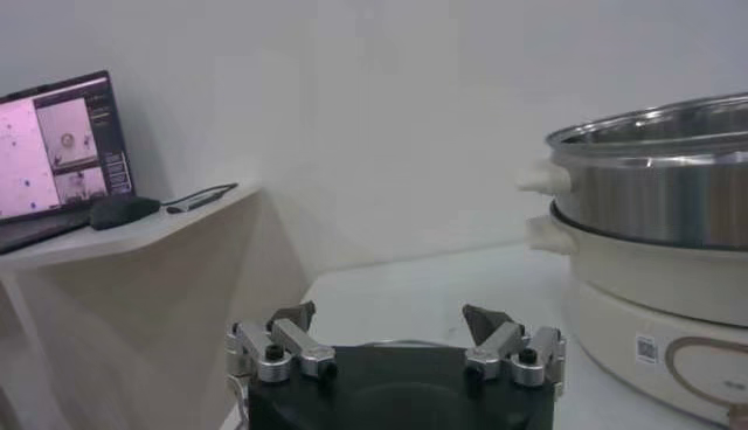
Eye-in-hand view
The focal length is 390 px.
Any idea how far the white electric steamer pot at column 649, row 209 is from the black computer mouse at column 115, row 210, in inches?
That's roughly 24.8 inches.
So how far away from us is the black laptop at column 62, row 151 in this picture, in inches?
I'd estimate 29.1 inches.
